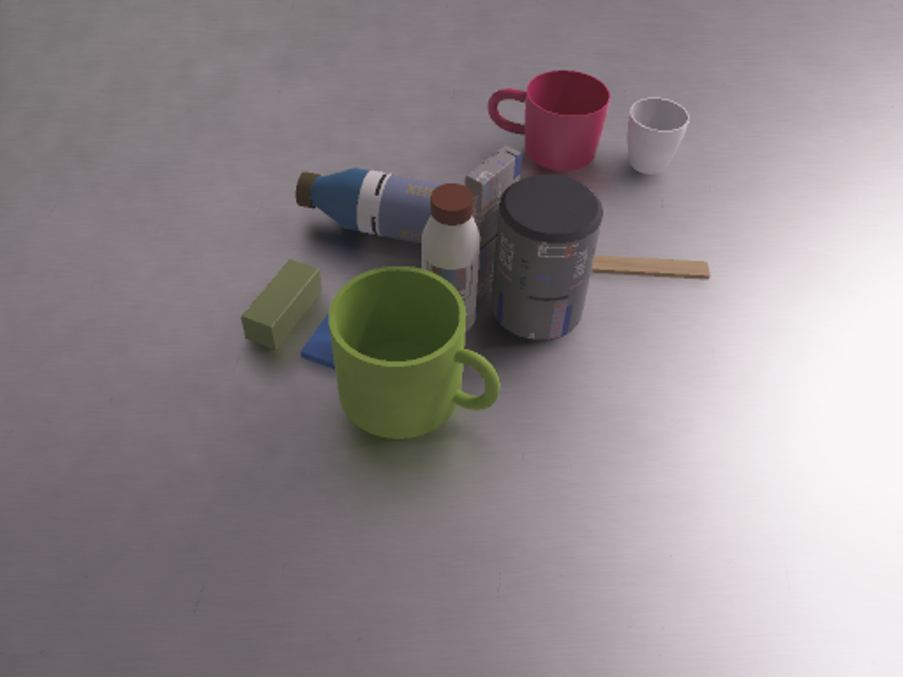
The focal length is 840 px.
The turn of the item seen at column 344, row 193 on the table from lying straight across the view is 15 degrees.
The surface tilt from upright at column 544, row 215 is 90 degrees.
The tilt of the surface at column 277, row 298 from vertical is 90 degrees.
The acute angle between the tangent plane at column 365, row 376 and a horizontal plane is 90 degrees.
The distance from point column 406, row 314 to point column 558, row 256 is 5 inches.
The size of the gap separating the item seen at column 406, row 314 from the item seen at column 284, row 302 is 2 inches.
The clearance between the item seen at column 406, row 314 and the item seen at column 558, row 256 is 2 inches.
